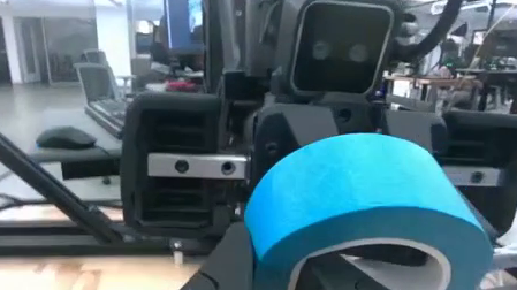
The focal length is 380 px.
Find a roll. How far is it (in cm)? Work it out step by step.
Position in the image: (358, 191)
Endpoints: (254, 248), (471, 212)
Size in pixels = sqrt((471 - 254)**2 + (248 - 212)**2) = 220 px
Physical size ~ 5.2 cm
Distance from the camera = focal length * physical size / size in pixels = 380 * 5.2 / 220 = 9.0 cm
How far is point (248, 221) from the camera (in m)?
0.103
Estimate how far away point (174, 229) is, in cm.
16.9
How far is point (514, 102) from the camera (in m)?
4.151
